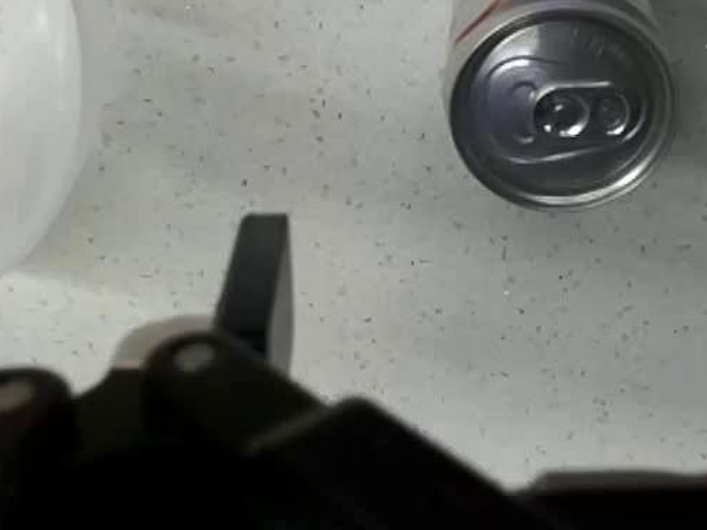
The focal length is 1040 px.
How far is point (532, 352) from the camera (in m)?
0.40
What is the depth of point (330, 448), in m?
0.09
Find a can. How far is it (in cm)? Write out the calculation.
Location: (557, 82)
Endpoints: (444, 76), (661, 32)
Size in pixels = sqrt((661 - 444)**2 + (76 - 32)**2) = 221 px
True size ~ 5.0 cm
Depth = focal length * true size / size in pixels = 1040 * 5.0 / 221 = 23.5 cm
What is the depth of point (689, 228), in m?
0.36
